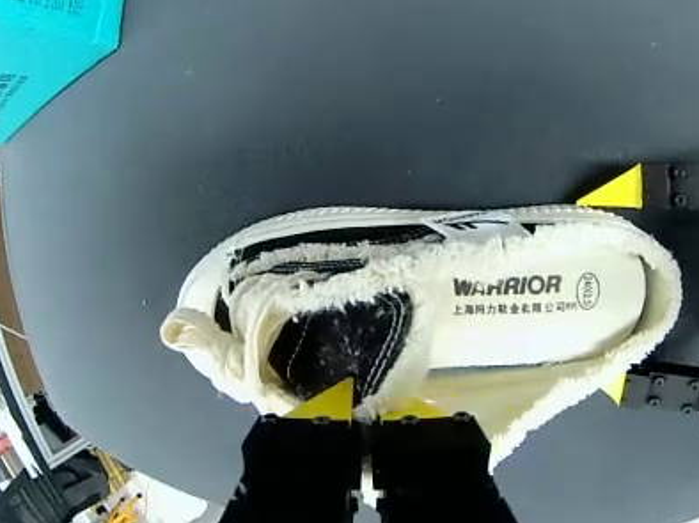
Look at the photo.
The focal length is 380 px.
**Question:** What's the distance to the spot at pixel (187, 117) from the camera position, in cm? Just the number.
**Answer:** 23.0

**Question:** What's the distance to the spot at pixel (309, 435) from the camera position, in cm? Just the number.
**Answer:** 8.1

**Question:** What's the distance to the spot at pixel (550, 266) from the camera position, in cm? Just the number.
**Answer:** 14.2

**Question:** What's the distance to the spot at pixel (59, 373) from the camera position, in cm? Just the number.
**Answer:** 39.6

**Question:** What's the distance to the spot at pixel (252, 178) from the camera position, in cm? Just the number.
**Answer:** 22.1

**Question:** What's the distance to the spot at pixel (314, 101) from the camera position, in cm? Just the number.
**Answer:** 19.8

